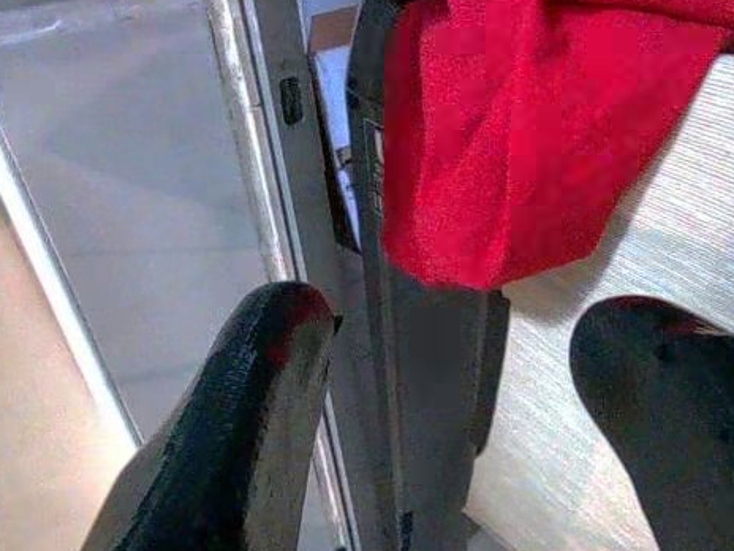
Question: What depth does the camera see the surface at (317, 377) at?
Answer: 3.9 in

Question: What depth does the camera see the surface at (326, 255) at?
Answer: 17.0 in

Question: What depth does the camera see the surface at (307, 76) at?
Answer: 14.9 in

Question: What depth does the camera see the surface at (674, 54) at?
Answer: 7.2 in

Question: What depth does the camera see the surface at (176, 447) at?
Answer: 2.5 in

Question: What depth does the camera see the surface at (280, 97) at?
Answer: 14.9 in

